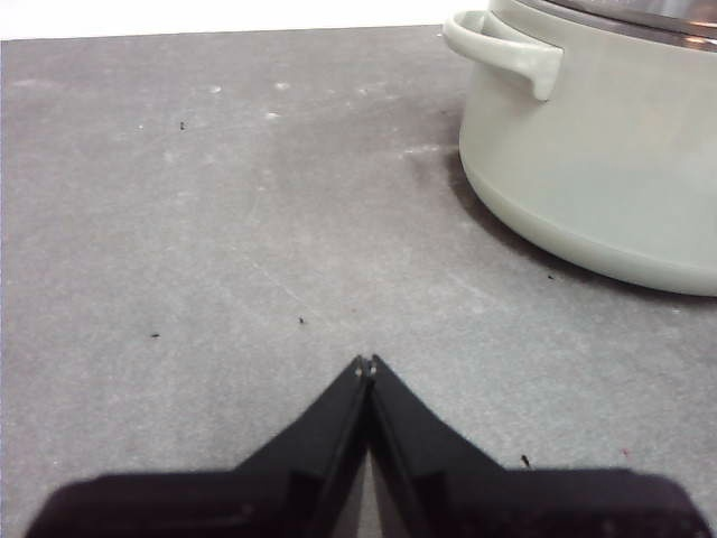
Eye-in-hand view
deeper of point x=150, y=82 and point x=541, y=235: point x=150, y=82
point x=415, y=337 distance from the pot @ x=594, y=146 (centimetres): 13
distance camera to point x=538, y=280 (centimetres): 29
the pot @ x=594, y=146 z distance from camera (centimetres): 24
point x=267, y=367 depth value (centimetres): 24
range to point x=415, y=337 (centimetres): 26
